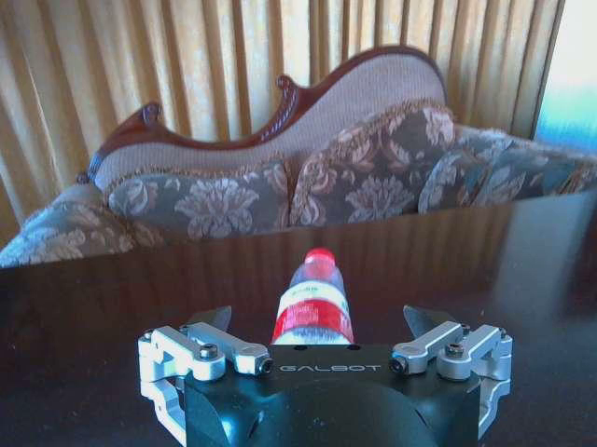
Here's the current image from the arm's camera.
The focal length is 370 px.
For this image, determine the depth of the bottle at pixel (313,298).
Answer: 11.1 in.
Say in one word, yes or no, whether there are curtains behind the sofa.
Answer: Yes
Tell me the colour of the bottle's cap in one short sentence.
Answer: The bottle's cap is red.
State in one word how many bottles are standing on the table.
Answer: One
